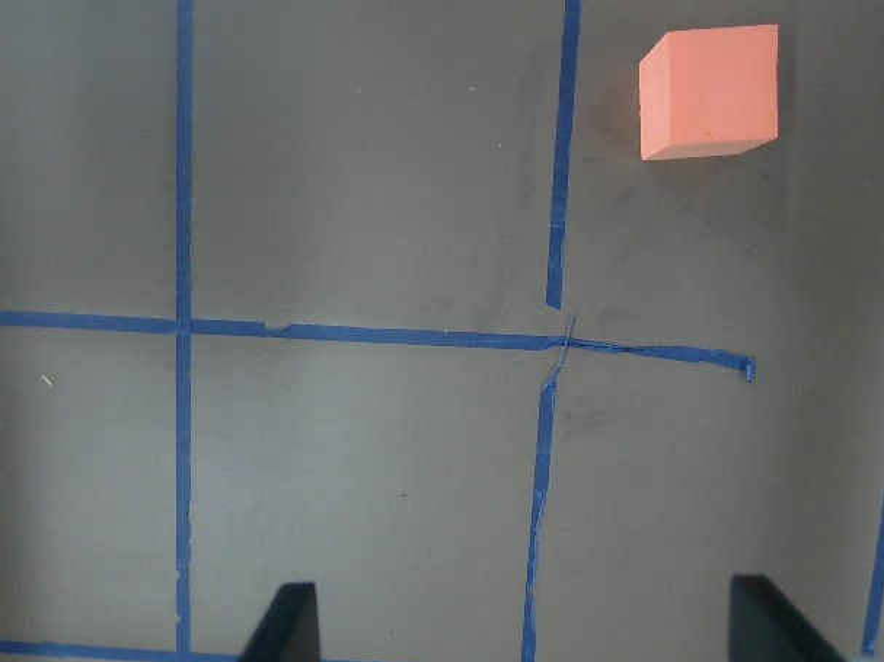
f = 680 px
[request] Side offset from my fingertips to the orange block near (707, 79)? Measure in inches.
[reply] Right 4.6 in.
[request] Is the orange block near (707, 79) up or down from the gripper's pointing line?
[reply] Up.
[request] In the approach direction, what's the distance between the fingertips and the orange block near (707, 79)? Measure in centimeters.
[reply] 22.9 cm.
